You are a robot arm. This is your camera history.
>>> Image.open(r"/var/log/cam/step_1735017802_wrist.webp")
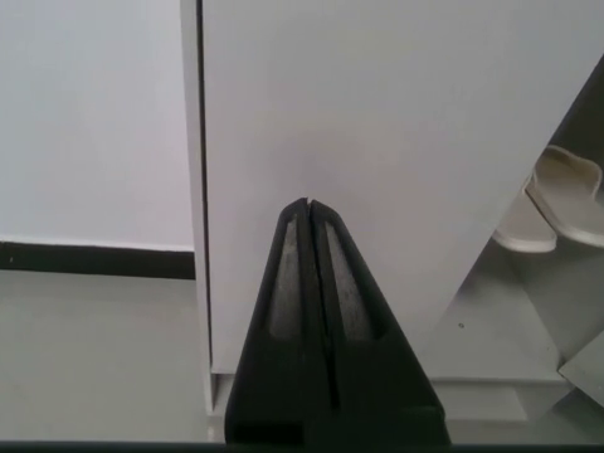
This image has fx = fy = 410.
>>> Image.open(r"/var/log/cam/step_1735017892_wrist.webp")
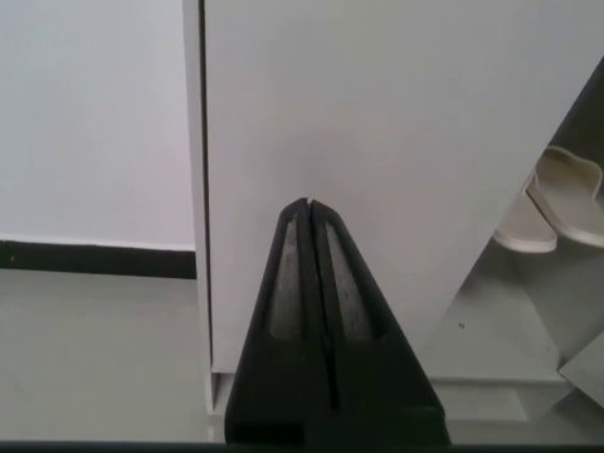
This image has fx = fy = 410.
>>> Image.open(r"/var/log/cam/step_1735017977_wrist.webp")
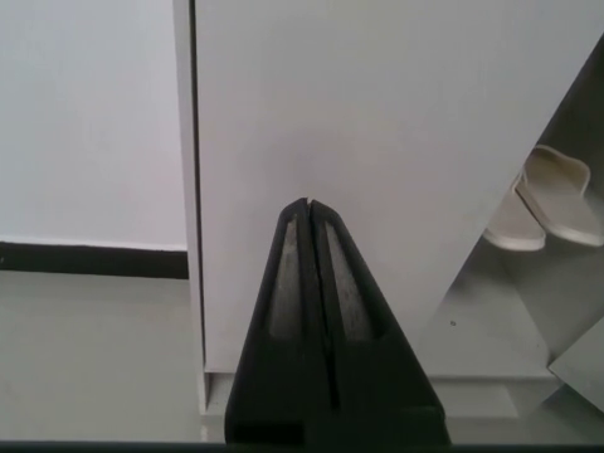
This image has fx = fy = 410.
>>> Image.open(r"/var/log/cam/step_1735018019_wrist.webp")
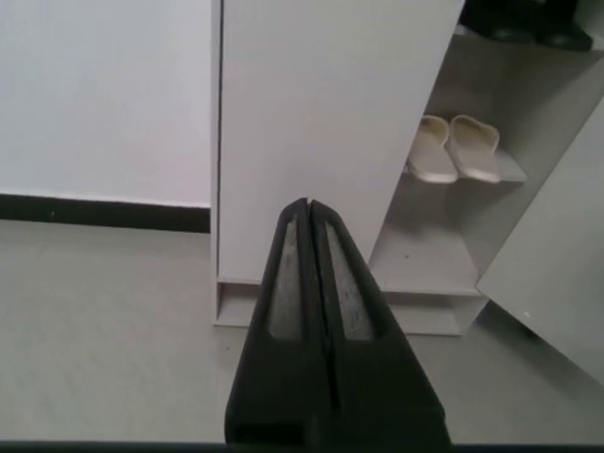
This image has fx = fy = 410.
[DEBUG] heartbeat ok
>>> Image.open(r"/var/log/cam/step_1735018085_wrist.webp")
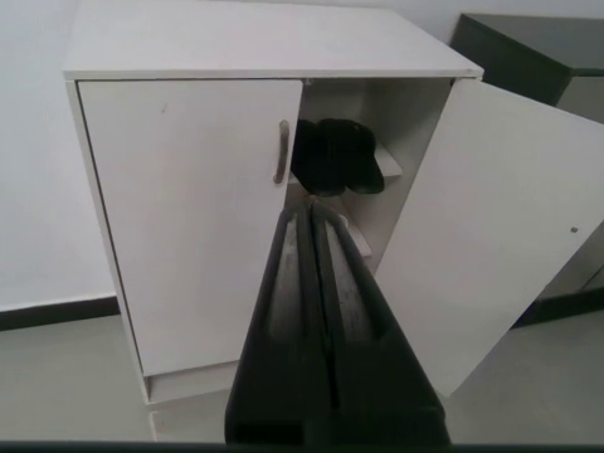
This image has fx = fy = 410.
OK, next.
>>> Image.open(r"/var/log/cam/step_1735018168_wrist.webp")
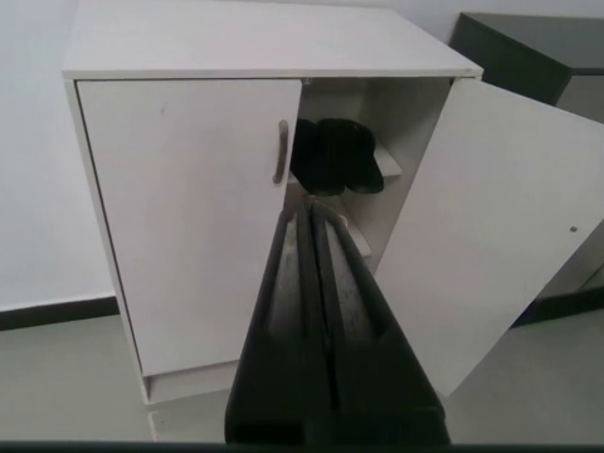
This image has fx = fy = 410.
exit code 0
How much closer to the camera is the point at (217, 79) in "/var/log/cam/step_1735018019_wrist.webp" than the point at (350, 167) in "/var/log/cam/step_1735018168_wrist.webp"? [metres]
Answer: 0.244
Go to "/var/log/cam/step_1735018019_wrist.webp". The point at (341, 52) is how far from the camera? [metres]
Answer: 0.423
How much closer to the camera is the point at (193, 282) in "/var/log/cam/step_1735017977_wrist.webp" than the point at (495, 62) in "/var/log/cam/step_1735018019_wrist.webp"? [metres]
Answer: 0.390
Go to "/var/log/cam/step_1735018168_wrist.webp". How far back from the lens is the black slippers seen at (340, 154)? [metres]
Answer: 0.683
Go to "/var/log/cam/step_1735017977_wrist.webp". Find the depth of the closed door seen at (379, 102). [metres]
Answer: 0.252
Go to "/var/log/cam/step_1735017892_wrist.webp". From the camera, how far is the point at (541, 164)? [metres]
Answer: 0.493
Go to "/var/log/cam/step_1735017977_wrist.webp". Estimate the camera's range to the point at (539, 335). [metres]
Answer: 0.599
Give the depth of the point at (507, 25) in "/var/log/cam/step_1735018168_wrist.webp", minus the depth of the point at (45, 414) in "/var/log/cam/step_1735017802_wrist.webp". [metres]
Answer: 0.184
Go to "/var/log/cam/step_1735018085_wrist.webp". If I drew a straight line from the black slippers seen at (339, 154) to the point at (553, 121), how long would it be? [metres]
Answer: 0.297
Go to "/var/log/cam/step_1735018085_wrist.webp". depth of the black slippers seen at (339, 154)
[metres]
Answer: 0.683
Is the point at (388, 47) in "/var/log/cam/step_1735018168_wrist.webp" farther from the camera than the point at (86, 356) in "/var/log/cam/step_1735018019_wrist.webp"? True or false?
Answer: false
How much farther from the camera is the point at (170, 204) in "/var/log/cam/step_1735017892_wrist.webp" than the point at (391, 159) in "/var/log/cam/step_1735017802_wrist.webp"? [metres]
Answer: 0.346
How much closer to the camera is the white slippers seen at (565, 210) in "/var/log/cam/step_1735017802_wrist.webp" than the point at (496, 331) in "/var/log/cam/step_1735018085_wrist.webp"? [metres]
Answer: 0.243
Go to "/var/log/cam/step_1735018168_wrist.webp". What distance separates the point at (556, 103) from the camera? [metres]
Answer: 0.617
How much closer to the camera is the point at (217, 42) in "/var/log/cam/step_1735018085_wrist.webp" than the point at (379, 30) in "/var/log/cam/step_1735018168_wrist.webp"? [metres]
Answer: 0.127
